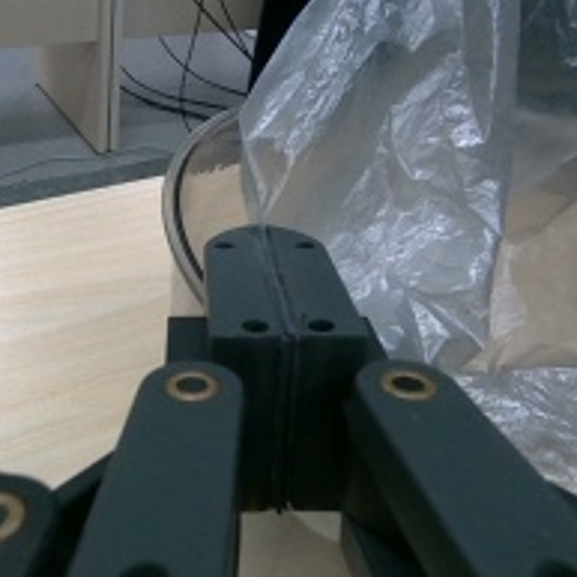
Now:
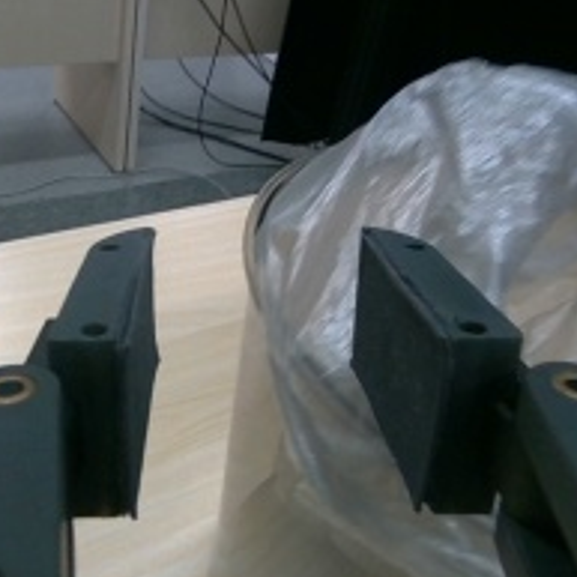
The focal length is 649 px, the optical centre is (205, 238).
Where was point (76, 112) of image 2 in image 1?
[57, 93]
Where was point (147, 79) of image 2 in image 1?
[128, 58]
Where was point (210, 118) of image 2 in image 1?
[192, 96]
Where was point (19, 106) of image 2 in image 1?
[0, 89]
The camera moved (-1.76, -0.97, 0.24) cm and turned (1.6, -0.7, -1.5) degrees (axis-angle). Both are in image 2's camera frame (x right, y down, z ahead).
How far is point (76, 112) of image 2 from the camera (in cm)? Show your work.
In image 1: (57, 93)
Lens distortion: small
With the camera's turn undone = (57, 93) rotated by (-1.6, 0.7, 1.5) degrees = (70, 109)
Parallax in x = 70 − 76 = -6 px, too small to triangulate
Estimated depth ≈ 199.3 cm
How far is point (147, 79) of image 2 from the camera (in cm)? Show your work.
In image 1: (128, 58)
Lens distortion: small
With the camera's turn undone = (128, 58) rotated by (-1.6, 0.7, 1.5) degrees = (141, 76)
Parallax in x = 141 − 147 = -6 px, too small to triangulate
Estimated depth ≈ 236.7 cm
